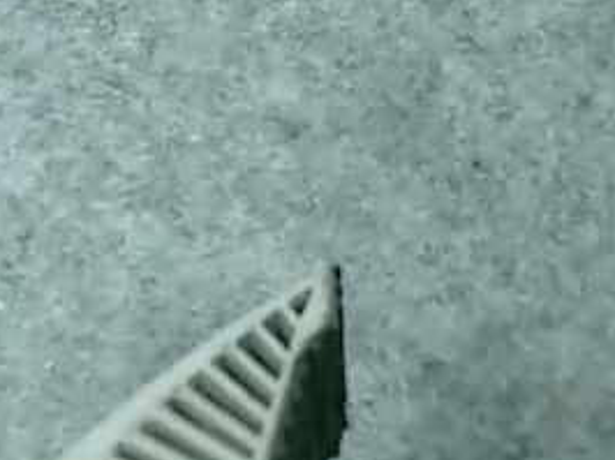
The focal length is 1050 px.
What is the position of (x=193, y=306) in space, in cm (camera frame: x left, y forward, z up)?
(1.6, 15.7, -1.1)

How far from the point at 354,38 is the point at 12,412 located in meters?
0.074

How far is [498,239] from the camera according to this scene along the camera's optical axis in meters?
0.159

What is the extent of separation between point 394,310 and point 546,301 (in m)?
0.023

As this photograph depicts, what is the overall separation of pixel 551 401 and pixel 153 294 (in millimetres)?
60

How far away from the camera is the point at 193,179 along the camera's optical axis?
162 mm

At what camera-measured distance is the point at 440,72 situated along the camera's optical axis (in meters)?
0.167

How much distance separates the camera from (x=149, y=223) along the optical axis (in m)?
0.161

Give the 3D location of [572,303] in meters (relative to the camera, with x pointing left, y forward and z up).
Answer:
(-0.040, 0.156, -0.011)

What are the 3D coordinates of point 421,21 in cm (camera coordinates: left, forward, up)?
(-1.9, 17.0, 3.4)

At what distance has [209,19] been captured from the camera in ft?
0.559

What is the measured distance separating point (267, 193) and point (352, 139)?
0.051 feet

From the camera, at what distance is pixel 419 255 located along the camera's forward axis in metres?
0.158

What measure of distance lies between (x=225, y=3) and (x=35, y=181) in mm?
40

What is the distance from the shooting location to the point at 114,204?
16.2cm

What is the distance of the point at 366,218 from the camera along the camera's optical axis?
160 mm

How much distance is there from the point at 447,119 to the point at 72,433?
71 mm

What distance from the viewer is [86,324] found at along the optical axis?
0.156m
